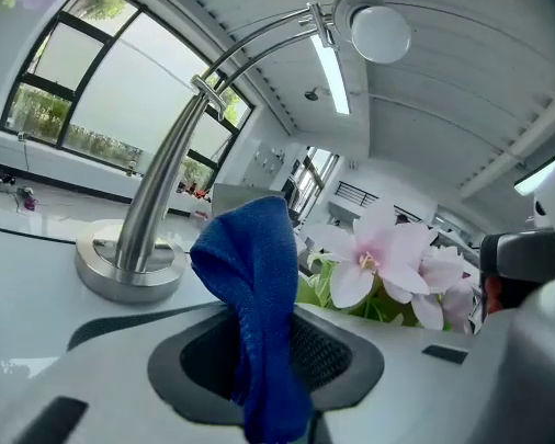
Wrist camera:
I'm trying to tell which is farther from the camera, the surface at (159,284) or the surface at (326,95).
the surface at (326,95)
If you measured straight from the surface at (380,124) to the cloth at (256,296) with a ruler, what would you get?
about 310.5 cm
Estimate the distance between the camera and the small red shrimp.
not in frame
